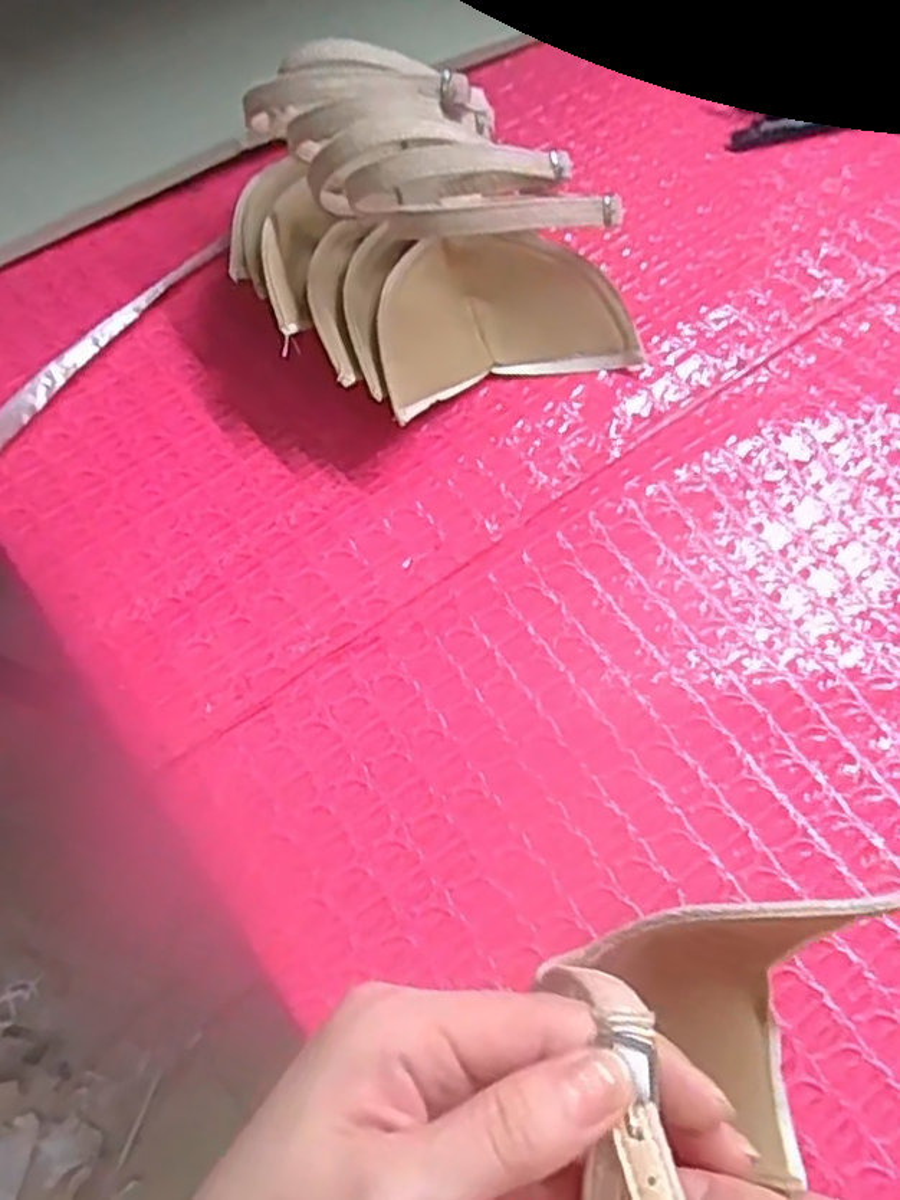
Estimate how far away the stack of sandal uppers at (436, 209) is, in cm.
37.9
